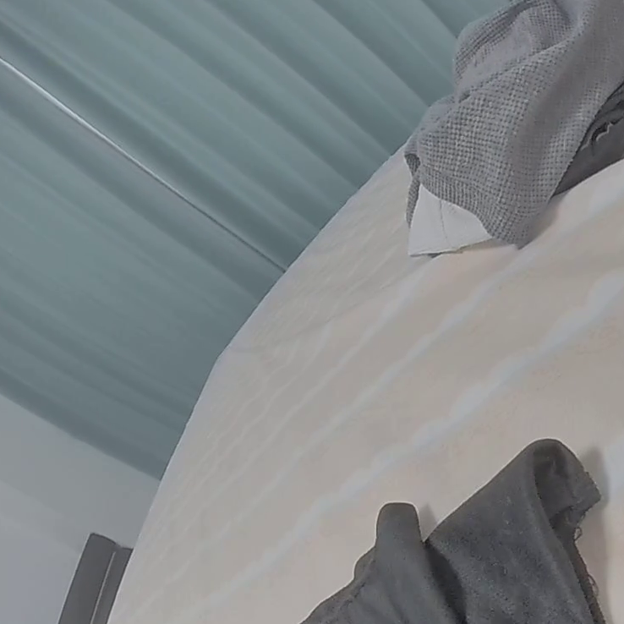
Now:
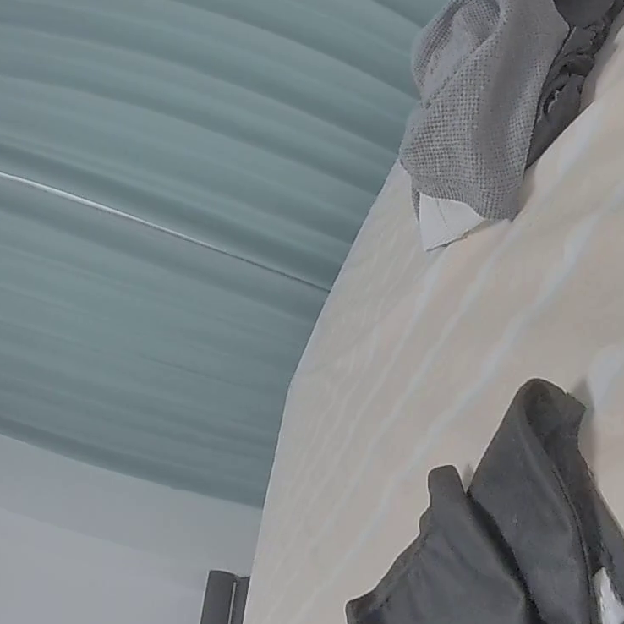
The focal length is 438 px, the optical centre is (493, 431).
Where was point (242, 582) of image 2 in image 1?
[122, 555]
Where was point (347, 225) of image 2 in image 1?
[320, 209]
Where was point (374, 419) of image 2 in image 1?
[305, 427]
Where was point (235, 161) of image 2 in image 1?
[227, 114]
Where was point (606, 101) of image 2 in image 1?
out of view
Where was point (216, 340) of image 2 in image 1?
[154, 292]
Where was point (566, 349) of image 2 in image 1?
[577, 415]
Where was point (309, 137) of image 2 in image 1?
[309, 111]
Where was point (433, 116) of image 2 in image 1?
[470, 108]
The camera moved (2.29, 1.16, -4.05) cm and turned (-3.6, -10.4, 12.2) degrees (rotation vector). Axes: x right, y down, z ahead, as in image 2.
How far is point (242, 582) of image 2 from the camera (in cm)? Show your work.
Match in image 1: (122, 555)
Lens distortion: too large to triangulate
Estimated depth ≈ 225.8 cm
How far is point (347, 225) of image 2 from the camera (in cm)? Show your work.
Match in image 1: (320, 209)
Lens distortion: too large to triangulate
Estimated depth ≈ 148.8 cm
